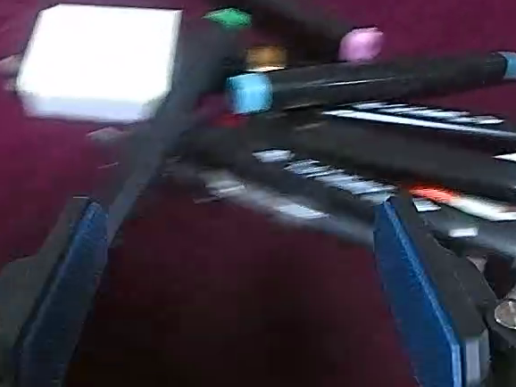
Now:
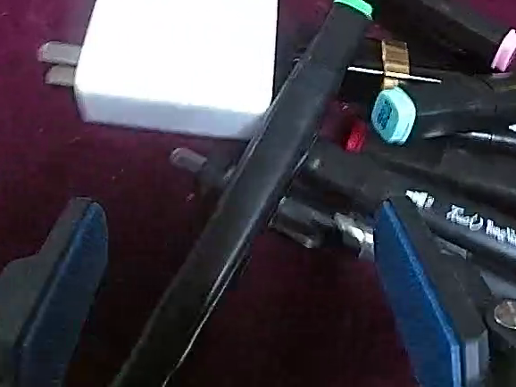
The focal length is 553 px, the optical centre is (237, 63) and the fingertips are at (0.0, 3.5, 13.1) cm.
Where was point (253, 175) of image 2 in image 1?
[143, 143]
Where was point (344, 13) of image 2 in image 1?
[218, 25]
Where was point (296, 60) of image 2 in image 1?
[183, 60]
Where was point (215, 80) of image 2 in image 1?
[124, 79]
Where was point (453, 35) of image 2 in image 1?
[328, 36]
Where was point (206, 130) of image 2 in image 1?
[115, 116]
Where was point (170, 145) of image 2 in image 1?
[89, 130]
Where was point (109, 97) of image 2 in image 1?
[44, 96]
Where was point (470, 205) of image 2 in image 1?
[323, 166]
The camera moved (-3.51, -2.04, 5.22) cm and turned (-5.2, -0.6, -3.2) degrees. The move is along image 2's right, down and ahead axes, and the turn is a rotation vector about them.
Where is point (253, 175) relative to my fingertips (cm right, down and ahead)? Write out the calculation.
In image 1: (143, 143)
Lens distortion: small
With the camera's turn undone = (143, 143) rotated by (5.2, 0.6, 3.2) degrees = (147, 87)
Shift in x = 147 - 253 = -106 px
Pixels from centre = 147 - 237 = -90 px
Depth = (focal length · move right - pixels from centre · move ahead) / shift = (553 · (-3.51) - (-90) · 5.22) / (-106) = (-1941.03 - (-469.8)) / (-106) = -1471.23 / (-106) = 13.9 cm
Right of the camera = (x - centre x) · depth / focal length = (253 - 237) · 13.9 / 553 = 0.4 cm
Down from the camera = (y - centre y) · depth / focal length = (175 - 63) · 13.9 / 553 = 2.8 cm
Offset = (right, down, depth) - fingertips = (0.4, 2.8, 13.9) - (0.0, 3.5, 13.1) = (0.4, -0.7, 0.8) cm
Between the fingers? maybe
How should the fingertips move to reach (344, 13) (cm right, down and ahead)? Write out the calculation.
In image 1: (218, 25)
Lens distortion: small
With the camera's turn undone = (218, 25) rotated by (5.2, 0.6, 3.2) degrees = (227, -27)
Shift in x = 227 - 344 = -117 px
Pixels from centre = 227 - 237 = -10 px
Depth = (focal length · move right - pixels from centre · move ahead) / shift = (553 · (-3.51) - (-10) · 5.22) / (-117) = (-1941.03 - (-52.2)) / (-117) = -1888.83 / (-117) = 16.1 cm
Right of the camera = (x - centre x) · depth / focal length = (344 - 237) · 16.1 / 553 = 3.1 cm
Down from the camera = (y - centre y) · depth / focal length = (13 - 63) · 16.1 / 553 = -1.5 cm
Offset = (right, down, depth) - fingertips = (3.1, -1.5, 16.1) - (0.0, 3.5, 13.1) = (3.1, -5.0, 3.0) cm
Between the fingers? no
